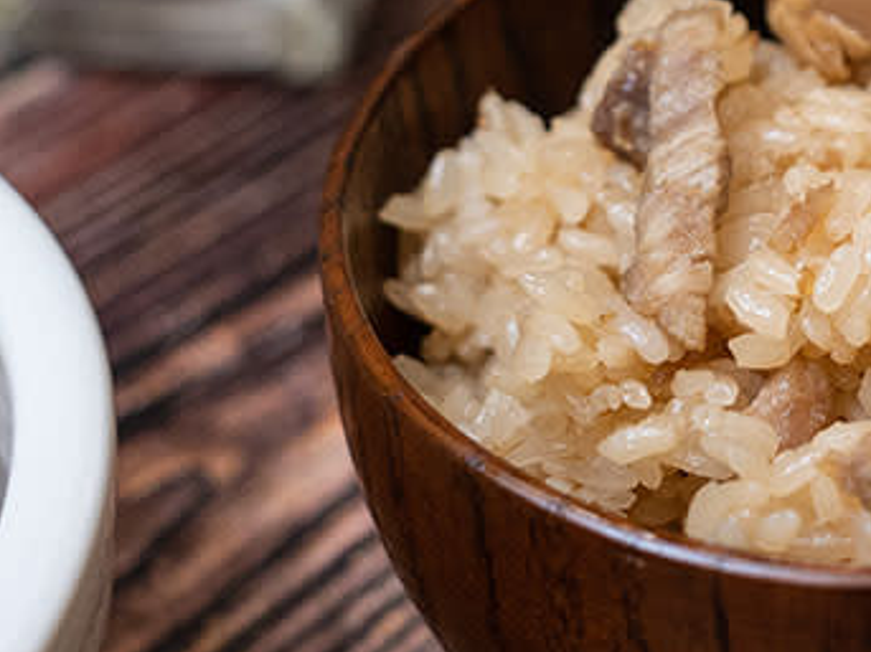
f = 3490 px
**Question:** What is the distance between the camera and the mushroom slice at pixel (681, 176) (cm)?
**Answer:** The camera is 35 cm from the mushroom slice at pixel (681, 176).

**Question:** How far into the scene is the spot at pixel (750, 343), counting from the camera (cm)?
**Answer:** The camera is 34 cm from the spot at pixel (750, 343).

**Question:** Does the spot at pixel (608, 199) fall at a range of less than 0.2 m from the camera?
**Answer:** no

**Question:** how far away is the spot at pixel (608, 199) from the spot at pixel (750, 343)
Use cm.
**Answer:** approx 3 cm

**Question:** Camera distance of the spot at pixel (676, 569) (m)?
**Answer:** Depth: 0.31 m.

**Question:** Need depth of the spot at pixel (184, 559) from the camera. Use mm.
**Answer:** Its depth is about 402 mm.

